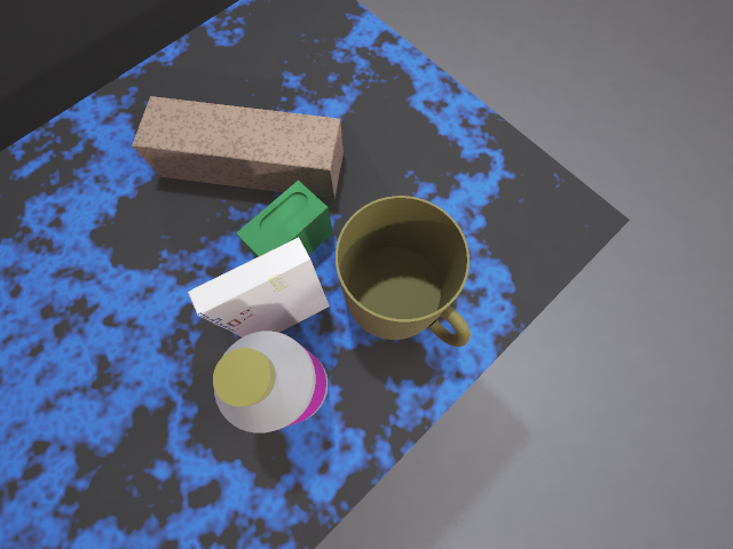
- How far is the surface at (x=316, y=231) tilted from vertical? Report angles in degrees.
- 0 degrees.
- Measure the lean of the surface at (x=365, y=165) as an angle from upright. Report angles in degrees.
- 90 degrees.
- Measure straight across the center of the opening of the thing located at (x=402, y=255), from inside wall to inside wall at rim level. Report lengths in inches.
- 3.6 in.
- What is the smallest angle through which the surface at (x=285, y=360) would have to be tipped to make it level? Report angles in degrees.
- 58 degrees.
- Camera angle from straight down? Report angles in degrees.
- 18 degrees.
